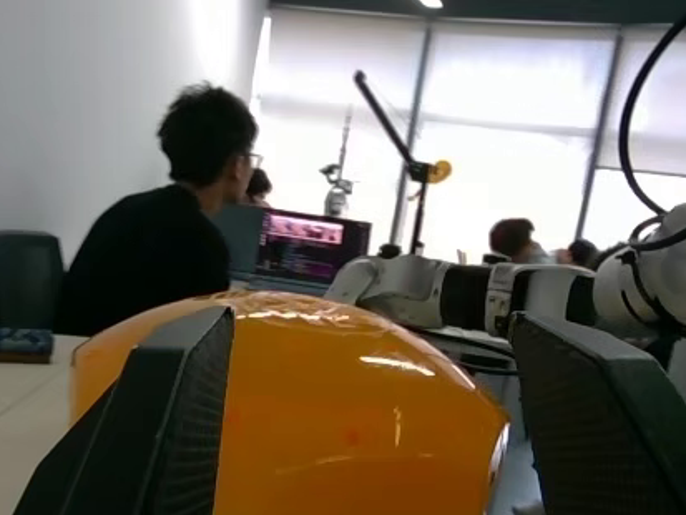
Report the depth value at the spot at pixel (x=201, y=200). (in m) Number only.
1.26
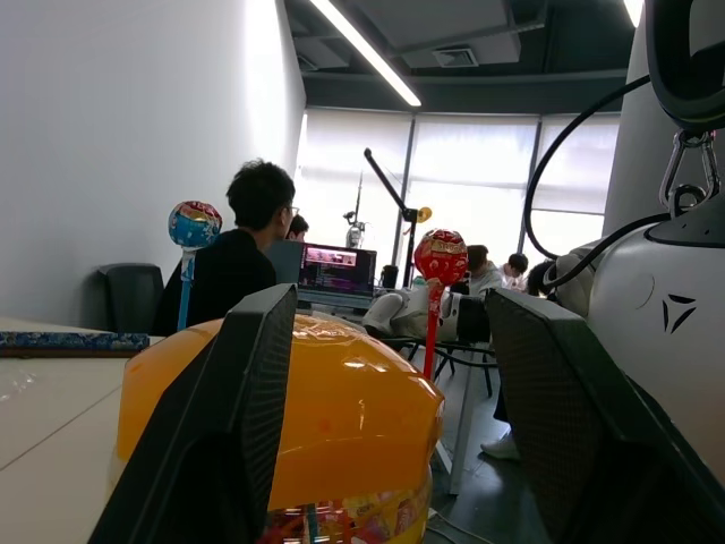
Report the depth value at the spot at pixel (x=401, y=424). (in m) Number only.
0.15
